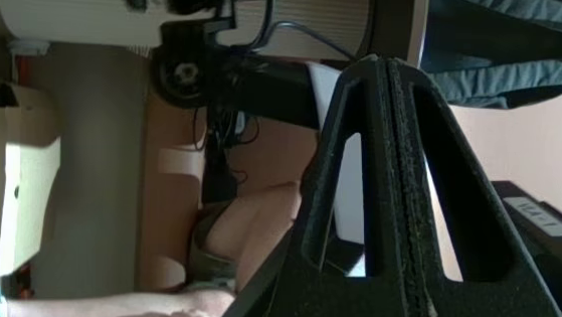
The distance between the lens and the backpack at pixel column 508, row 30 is 889 millimeters.
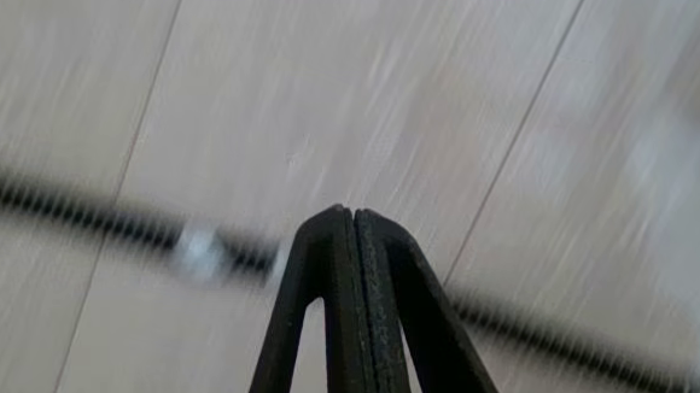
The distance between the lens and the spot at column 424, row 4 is 413 millimeters.
